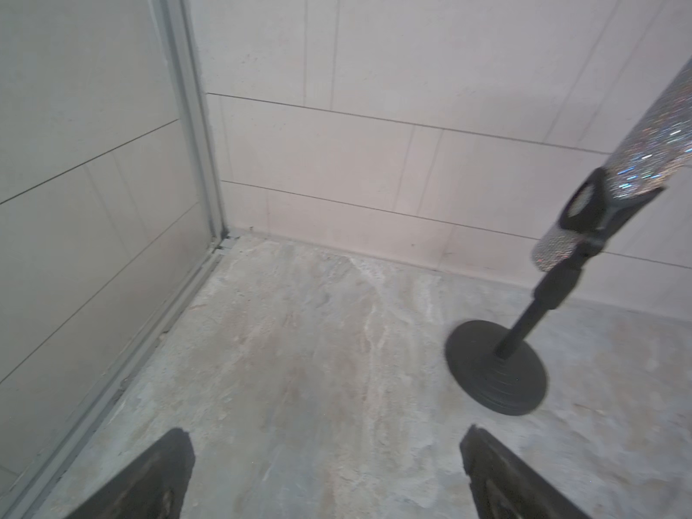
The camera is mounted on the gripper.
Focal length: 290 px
Operator: which of the spot at pixel (78,473) and the spot at pixel (268,313) does the camera see from farther away
Robot: the spot at pixel (268,313)
Operator: which of the spot at pixel (89,54) and the spot at pixel (671,319) does the camera see from farther away
Robot: the spot at pixel (671,319)
Operator: which of the spot at pixel (398,155) and the spot at pixel (453,256) does the camera see from farther away
Robot: the spot at pixel (453,256)
Operator: What is the depth value of the spot at pixel (603,321)? Give it in cm.
Robot: about 41.6 centimeters
